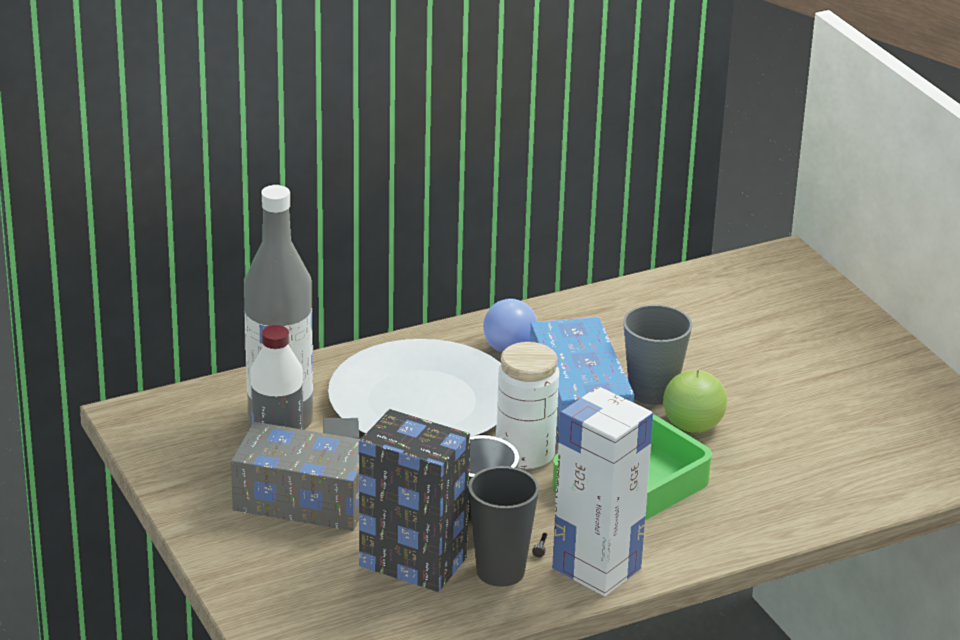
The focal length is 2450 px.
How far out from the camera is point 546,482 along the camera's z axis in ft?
9.060

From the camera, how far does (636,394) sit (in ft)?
9.514

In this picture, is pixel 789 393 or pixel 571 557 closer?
pixel 571 557

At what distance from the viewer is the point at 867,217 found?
308.0 centimetres

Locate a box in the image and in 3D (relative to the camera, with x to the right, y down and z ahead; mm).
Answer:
(601, 490), at (125, 176, 2527)

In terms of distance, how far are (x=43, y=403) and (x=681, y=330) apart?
0.832m

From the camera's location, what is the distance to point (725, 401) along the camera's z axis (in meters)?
2.831

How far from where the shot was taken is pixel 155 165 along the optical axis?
302.2 cm

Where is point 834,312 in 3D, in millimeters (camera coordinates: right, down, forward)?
(446, -9, 3084)

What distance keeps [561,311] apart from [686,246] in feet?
1.531

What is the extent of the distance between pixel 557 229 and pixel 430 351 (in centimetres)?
46.4

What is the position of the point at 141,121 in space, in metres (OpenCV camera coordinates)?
(-0.412, -0.242, 2.982)

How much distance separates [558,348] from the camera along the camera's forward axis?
2875 mm

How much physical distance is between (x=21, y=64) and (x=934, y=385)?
115.2 centimetres

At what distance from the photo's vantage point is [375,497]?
2.564m

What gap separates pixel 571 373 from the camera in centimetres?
283.1

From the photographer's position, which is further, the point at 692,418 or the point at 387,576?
the point at 692,418

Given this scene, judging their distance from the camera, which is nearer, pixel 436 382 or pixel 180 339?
pixel 436 382

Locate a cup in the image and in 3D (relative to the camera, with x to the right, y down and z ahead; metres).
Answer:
(655, 349), at (0.204, 0.034, 2.845)
